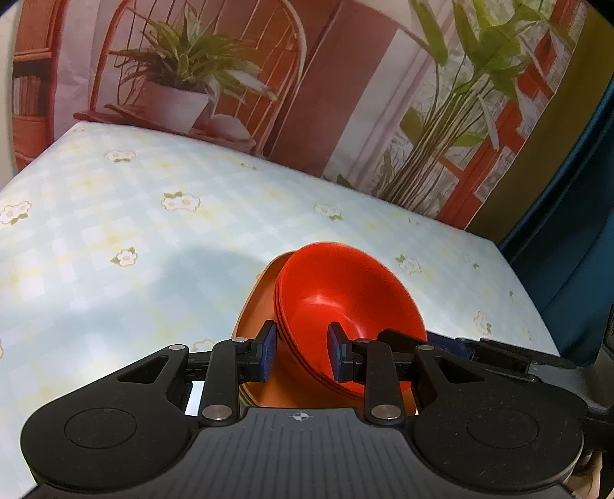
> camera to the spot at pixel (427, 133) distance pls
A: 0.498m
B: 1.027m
A
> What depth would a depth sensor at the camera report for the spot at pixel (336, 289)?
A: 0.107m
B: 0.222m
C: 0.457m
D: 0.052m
B
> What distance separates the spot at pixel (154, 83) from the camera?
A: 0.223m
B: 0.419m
B
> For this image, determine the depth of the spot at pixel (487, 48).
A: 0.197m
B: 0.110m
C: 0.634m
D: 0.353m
D
